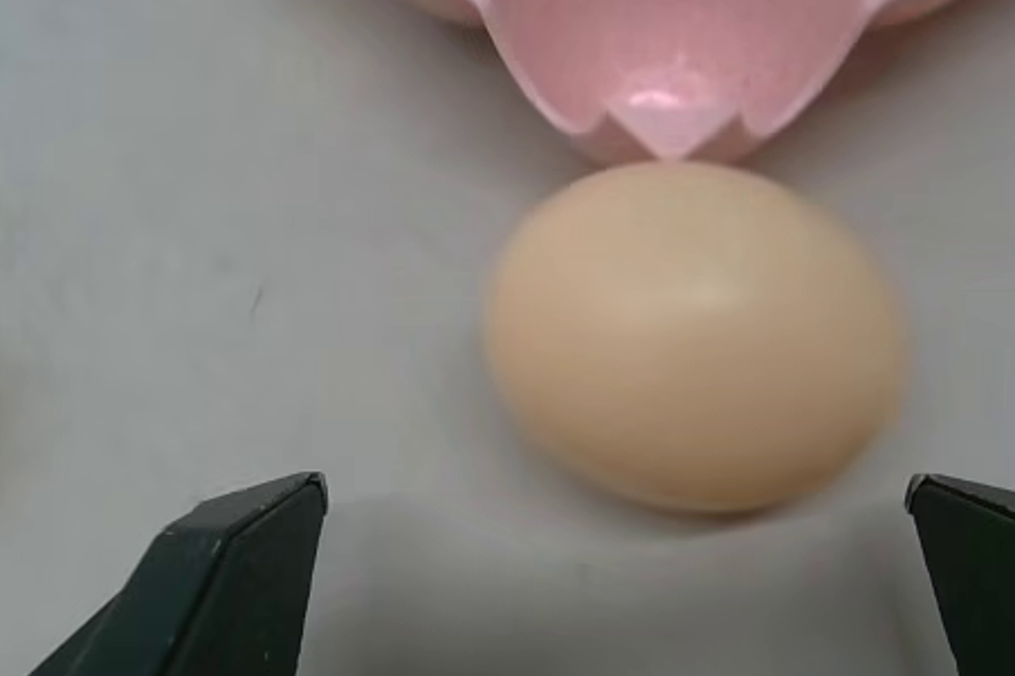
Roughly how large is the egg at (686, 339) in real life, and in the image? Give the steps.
Physical size ≈ 4.7 cm
Endpoints: (486, 339), (906, 339)
Size in pixels = 906 − 486 = 420 px
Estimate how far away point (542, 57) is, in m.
0.12
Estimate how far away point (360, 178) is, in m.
0.13
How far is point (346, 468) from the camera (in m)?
0.11
